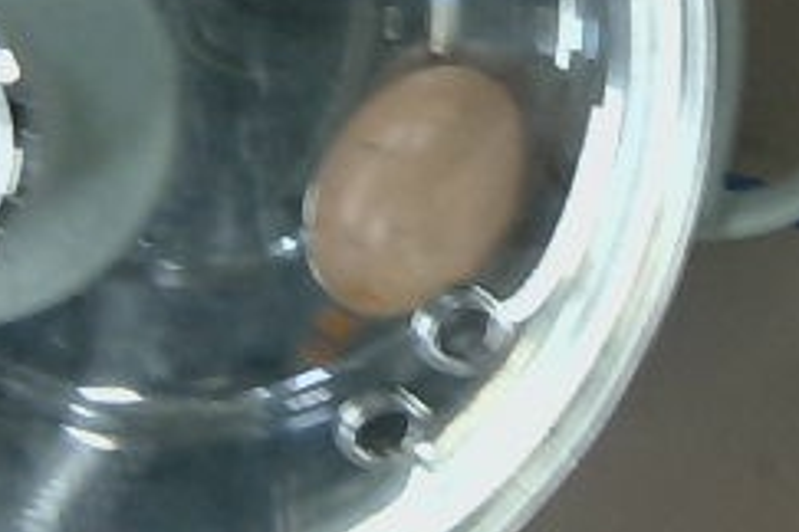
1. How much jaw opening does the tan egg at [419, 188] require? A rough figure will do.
~4 centimeters.
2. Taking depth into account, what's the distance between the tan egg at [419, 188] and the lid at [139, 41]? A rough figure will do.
~8 centimeters.
